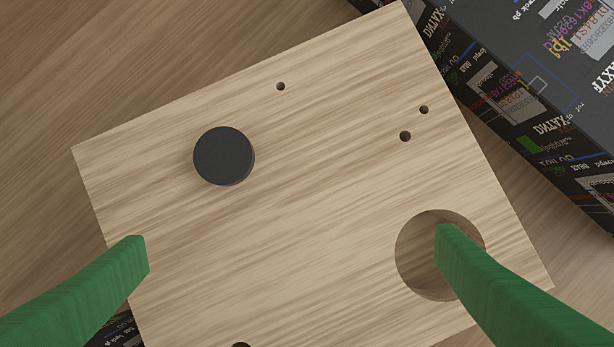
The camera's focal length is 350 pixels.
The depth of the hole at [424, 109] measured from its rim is 0.8 cm.
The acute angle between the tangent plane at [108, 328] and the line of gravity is 0°.
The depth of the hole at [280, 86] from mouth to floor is 0.8 cm.
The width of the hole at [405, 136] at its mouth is 0.5 cm.
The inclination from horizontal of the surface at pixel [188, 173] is 0°.
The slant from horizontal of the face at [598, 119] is 0°.
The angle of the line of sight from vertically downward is 7°.
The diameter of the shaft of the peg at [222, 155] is 2.7 cm.
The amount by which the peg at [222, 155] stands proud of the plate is 0.7 cm.
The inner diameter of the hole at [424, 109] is 0.4 cm.
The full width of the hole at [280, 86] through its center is 0.4 cm.
